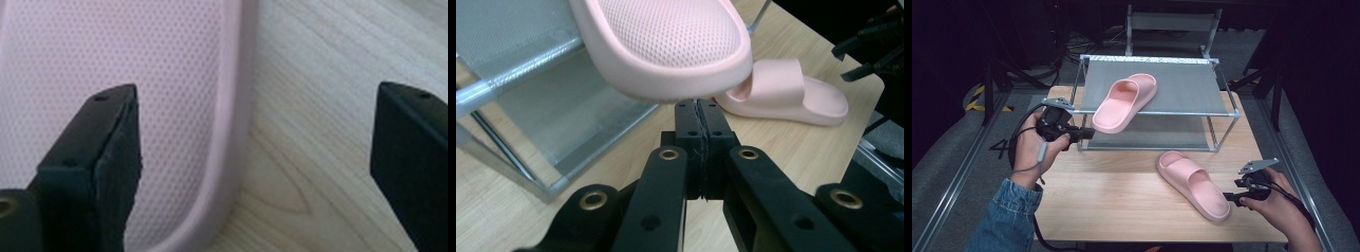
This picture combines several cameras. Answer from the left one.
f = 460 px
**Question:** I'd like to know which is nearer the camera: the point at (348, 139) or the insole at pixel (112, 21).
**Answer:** Weighing the point at (348, 139) against the insole at pixel (112, 21) for camera distance, the nearer is the insole at pixel (112, 21).

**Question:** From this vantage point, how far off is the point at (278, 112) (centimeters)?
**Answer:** The distance from the camera to the point at (278, 112) is 16.9 centimeters.

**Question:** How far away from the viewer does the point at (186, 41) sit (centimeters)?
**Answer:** From the viewpoint of this photo, the point at (186, 41) is 14.2 centimeters away.

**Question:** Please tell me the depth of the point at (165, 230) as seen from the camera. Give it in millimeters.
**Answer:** Along the camera's viewing axis, the point at (165, 230) is 136 millimeters out.

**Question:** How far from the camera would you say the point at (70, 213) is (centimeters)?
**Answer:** In this image, the depth of the point at (70, 213) is roughly 6.1 centimeters.

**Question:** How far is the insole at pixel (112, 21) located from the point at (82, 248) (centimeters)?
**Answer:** A straight line from the insole at pixel (112, 21) to the point at (82, 248) would be 9.4 centimeters long.

